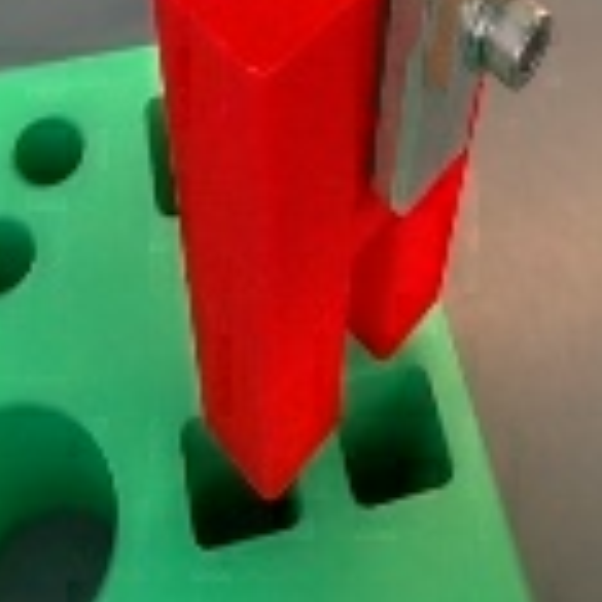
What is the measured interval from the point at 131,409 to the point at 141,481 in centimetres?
1.6

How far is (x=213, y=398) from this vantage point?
0.561ft

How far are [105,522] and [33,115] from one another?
0.10 m

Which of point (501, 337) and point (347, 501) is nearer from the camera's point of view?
point (347, 501)

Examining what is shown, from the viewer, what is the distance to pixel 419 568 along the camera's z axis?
194 mm

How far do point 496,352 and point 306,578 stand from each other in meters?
0.11

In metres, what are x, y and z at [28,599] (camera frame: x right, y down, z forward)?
(-0.079, 0.065, 0.235)

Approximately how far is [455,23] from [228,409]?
0.08 metres

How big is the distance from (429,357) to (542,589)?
0.07m

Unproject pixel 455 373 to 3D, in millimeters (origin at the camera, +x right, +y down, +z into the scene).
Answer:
(41, 14, 217)

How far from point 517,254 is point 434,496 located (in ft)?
0.38

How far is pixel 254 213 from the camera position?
0.396ft

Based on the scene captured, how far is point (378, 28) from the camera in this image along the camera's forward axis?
0.378ft

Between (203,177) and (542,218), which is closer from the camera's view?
(203,177)

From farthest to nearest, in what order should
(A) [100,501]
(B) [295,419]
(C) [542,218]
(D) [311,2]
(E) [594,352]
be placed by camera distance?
(C) [542,218], (E) [594,352], (A) [100,501], (B) [295,419], (D) [311,2]

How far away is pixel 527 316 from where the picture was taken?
11.17 inches

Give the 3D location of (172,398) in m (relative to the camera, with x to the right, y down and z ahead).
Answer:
(-0.033, 0.019, 0.210)

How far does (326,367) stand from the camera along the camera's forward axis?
0.16 metres

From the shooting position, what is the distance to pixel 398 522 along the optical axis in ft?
0.65

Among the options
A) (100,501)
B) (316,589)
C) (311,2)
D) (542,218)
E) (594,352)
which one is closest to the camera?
(311,2)

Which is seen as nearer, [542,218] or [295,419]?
[295,419]

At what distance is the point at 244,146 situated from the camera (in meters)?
0.11

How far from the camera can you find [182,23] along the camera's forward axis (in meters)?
0.11
